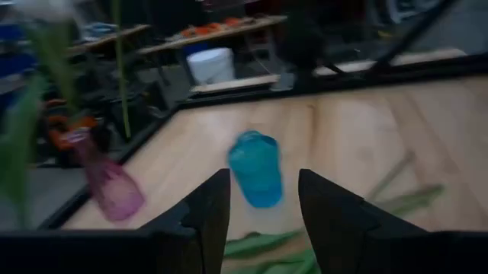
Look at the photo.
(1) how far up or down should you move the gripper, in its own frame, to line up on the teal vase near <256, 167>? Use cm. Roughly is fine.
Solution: Go 8 centimetres down.
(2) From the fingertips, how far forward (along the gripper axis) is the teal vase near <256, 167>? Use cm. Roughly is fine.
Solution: 17 centimetres ahead.
